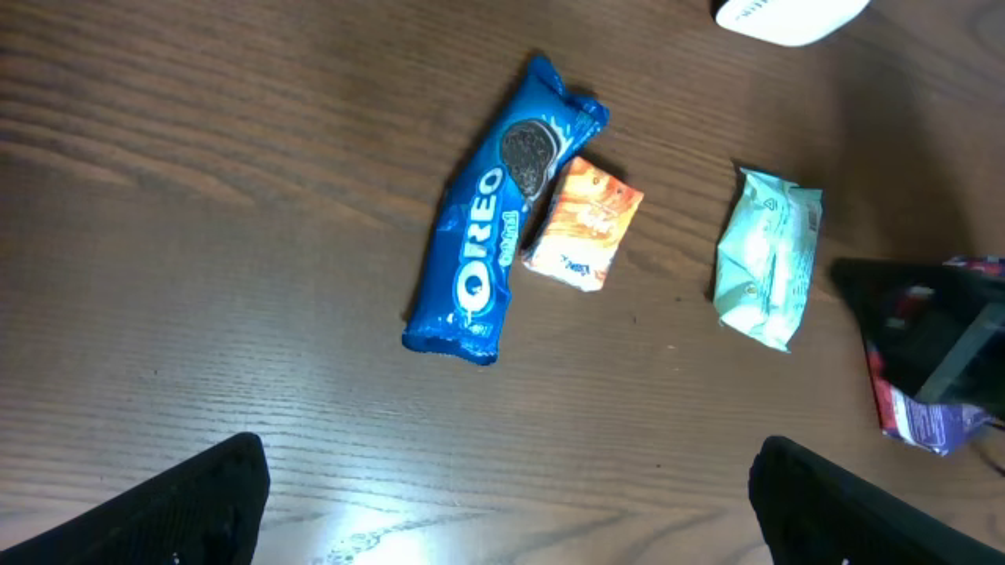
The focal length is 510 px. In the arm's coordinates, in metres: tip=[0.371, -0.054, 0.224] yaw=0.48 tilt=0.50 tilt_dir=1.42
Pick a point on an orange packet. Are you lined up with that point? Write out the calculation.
Orange packet: pixel (594, 203)
Where the gripper would land: (388, 317)
Gap right in the image ≈ 0.121 m
Gap up in the image ≈ 0.071 m
Image right, in the arm's axes = (cos(yaw), sin(yaw)) = (cos(0.48), sin(0.48)) = (0.887, 0.462)
Image up, in the arm's axes = (-sin(yaw), cos(yaw)) = (-0.462, 0.887)
Move = gap right × image right + gap up × image up = 0.121 × (0.887, 0.462) + 0.071 × (-0.462, 0.887) = (0.075, 0.119) m
New position = tip + move = (0.371, -0.054) + (0.075, 0.119) = (0.446, 0.065) m
Length of the move = √(0.075² + 0.119²) = 0.141 m
Lined up (within 0.02 m)? 0.141 ≥ 0.02, so no
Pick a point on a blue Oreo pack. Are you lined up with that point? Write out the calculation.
Blue Oreo pack: pixel (550, 123)
Where the gripper would land: (388, 317)
Gap right in the image ≈ 0.091 m
Gap up in the image ≈ 0.117 m
Image right, in the arm's axes = (cos(yaw), sin(yaw)) = (cos(0.48), sin(0.48)) = (0.887, 0.462)
Image up, in the arm's axes = (-sin(yaw), cos(yaw)) = (-0.462, 0.887)
Move = gap right × image right + gap up × image up = 0.091 × (0.887, 0.462) + 0.117 × (-0.462, 0.887) = (0.027, 0.146) m
New position = tip + move = (0.371, -0.054) + (0.027, 0.146) = (0.398, 0.092) m
Length of the move = √(0.027² + 0.146²) = 0.148 m
Lined up (within 0.02 m)? 0.148 ≥ 0.02, so no
